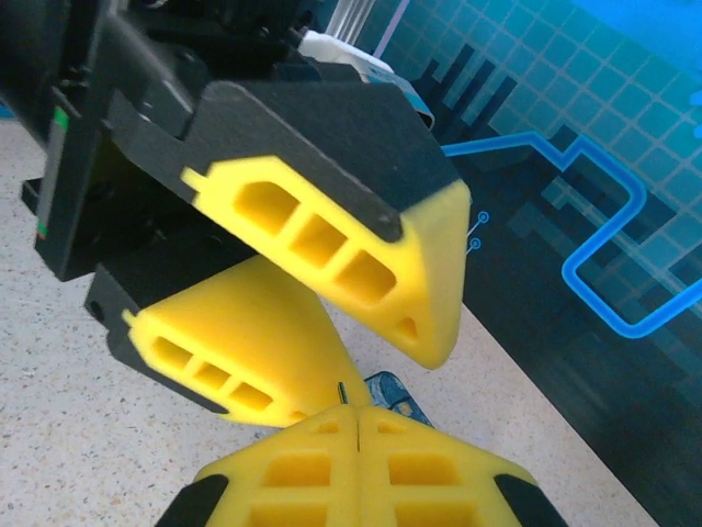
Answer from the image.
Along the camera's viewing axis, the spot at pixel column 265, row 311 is 122 mm out.
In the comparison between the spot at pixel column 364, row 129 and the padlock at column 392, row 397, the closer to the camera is the spot at pixel column 364, row 129.
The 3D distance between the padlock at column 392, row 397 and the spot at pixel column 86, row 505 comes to 242 mm.
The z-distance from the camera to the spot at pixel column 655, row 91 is 499 mm.
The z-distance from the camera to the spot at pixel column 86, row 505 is 290 mm.
